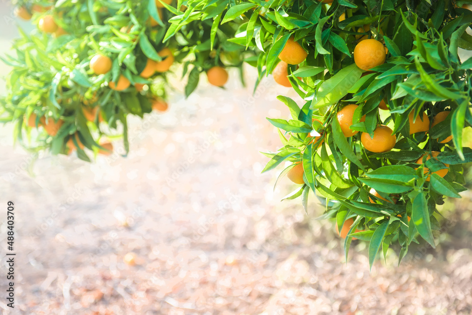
The camera's distance to the green leaf at (x=387, y=185) comes out to 76.6 cm.
Checking the point at (x=151, y=29) against the ripe orange at (x=379, y=140), the farther from the camera turns out to be the point at (x=151, y=29).
The distance between the lens and the point at (x=451, y=59) is 70.7 cm.
The point at (x=322, y=100) is at a depth of 81.2 cm.
The photo places the point at (x=368, y=50) at a depth of 79.1 cm.
The estimated distance from the ripe orange at (x=379, y=140) to the green leaf at (x=387, y=185) is 9.2 cm.
